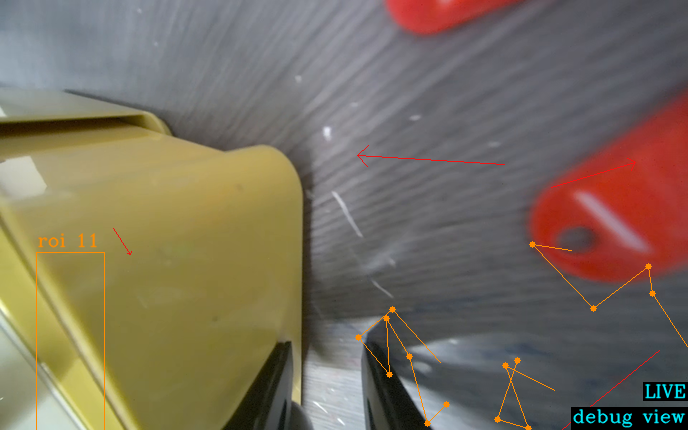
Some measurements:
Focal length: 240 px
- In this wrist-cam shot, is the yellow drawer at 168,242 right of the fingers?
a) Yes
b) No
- b
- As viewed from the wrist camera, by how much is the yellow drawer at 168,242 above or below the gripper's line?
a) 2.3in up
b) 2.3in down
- a
